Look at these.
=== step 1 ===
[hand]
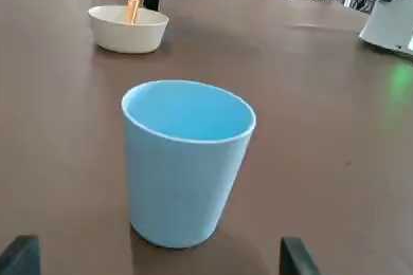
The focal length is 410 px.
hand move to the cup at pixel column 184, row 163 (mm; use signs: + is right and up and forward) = (8, 17, 54)
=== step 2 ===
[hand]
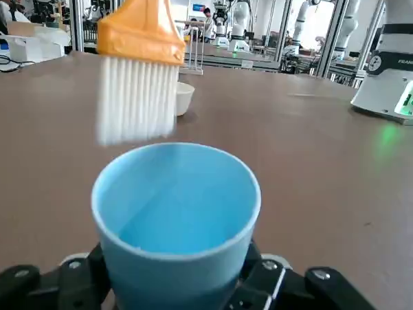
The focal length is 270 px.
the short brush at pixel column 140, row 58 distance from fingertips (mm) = 100
